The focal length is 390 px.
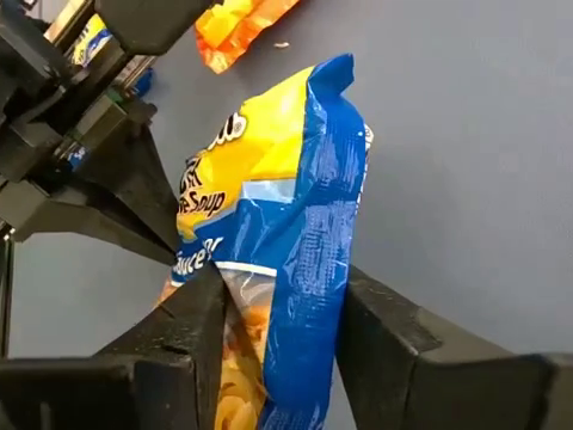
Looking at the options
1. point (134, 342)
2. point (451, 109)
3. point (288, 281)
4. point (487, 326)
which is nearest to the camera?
point (134, 342)

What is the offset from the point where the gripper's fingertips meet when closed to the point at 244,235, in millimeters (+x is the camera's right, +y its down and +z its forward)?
(-9, -13, -22)

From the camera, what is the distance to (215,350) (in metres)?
0.080

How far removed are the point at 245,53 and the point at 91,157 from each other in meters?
0.107

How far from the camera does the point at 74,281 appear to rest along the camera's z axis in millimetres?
238

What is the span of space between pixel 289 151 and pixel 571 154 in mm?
90

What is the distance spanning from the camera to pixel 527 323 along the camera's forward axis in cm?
11.4

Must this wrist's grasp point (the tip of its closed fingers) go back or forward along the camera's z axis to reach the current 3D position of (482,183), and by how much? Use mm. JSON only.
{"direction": "forward", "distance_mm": 21}

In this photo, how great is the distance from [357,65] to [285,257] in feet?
0.392

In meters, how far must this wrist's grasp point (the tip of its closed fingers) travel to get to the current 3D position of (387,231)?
0.050

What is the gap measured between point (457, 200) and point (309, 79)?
7.3cm

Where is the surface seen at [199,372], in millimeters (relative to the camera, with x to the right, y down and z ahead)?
(-15, 27, 66)

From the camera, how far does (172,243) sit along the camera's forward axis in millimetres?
174

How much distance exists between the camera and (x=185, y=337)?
0.063 metres

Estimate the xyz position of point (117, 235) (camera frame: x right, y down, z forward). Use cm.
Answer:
(-7.5, 0.9, 16.6)

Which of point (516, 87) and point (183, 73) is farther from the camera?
point (183, 73)

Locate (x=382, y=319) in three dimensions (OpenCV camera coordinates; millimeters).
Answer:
(17, 19, 73)

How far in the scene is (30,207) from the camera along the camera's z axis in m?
0.140

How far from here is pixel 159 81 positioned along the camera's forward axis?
0.254 meters

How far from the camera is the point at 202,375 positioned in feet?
0.226

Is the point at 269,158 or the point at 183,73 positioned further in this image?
the point at 183,73

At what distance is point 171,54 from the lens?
257 millimetres

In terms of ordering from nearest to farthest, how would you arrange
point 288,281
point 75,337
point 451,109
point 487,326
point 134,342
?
1. point 134,342
2. point 288,281
3. point 487,326
4. point 451,109
5. point 75,337

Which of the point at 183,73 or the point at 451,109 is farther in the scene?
the point at 183,73

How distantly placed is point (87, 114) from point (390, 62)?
4.77 inches

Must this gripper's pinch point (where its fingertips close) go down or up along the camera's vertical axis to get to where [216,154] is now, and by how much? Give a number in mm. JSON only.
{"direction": "up", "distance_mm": 34}

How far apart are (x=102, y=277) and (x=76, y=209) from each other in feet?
0.279
